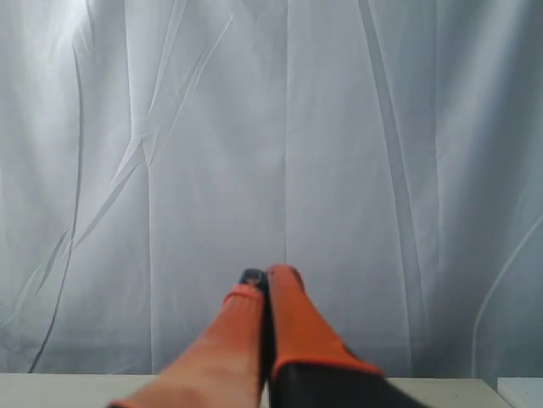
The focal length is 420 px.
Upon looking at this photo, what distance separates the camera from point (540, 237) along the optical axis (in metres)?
0.751

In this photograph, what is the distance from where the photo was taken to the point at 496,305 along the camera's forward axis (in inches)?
30.05

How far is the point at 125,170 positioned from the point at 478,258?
0.655m

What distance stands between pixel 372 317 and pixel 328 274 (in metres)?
0.113

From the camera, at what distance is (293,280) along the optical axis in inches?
4.07

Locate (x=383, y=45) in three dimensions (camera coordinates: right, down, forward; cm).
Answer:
(19.4, -24.2, 72.3)

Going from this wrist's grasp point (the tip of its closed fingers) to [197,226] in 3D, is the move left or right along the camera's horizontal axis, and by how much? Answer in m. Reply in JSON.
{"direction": "left", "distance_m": 0.133}

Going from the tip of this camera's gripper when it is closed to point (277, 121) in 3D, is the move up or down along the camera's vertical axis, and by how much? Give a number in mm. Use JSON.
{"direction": "up", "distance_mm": 148}

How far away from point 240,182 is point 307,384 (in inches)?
27.47

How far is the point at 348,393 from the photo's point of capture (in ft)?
0.204

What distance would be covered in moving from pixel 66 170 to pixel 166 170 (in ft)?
0.596

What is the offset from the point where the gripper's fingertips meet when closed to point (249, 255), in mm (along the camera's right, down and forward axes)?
(-38, 95, 649)

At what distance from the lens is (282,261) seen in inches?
30.24

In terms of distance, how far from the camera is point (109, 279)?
0.779 m

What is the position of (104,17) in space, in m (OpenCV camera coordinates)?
(-0.287, -0.294, 0.734)

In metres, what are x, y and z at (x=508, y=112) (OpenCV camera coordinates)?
(0.411, -0.127, 0.727)

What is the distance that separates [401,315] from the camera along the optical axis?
767mm

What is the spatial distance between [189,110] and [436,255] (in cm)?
51.4

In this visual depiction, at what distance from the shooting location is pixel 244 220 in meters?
0.764

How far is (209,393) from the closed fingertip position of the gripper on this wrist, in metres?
0.060

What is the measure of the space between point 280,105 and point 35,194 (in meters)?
0.474

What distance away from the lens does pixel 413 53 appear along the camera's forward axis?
0.723m
